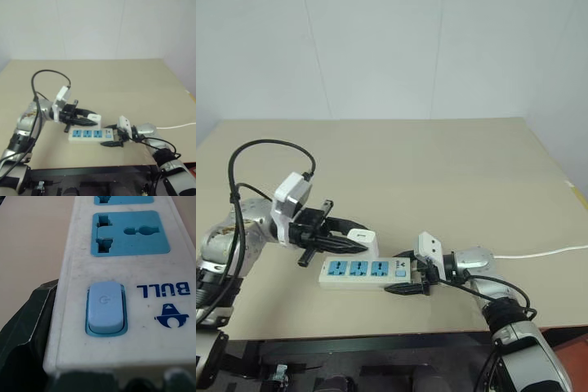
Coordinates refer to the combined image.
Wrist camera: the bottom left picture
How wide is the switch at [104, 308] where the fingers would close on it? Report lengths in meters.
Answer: around 0.011 m
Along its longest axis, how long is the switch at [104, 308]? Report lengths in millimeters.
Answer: around 17 mm
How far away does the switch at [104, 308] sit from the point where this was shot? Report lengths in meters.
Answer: around 0.065 m
